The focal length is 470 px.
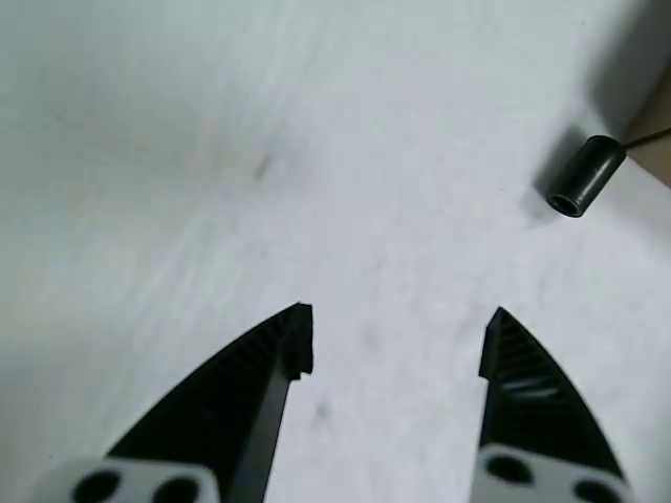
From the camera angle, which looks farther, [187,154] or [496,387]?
[187,154]

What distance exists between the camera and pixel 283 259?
0.205 metres

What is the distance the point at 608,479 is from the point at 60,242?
0.660 feet

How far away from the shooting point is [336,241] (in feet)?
0.681

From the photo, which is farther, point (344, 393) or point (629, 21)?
point (629, 21)

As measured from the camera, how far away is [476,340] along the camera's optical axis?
8.34 inches

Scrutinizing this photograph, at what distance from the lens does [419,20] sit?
0.716ft

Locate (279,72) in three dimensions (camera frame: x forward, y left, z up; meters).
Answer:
(0.209, 0.025, 0.079)

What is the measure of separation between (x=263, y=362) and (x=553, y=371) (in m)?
0.064

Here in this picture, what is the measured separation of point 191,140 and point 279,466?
0.143 meters

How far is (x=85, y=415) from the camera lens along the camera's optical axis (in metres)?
0.192

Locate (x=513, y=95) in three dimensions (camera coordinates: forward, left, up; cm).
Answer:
(22.1, -8.3, 7.2)

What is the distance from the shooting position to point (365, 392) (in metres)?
0.205

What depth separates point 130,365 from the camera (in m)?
0.195

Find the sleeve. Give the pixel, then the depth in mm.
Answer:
(584, 174), 206 mm

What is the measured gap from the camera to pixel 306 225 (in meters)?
0.207

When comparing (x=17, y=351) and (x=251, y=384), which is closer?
(x=251, y=384)
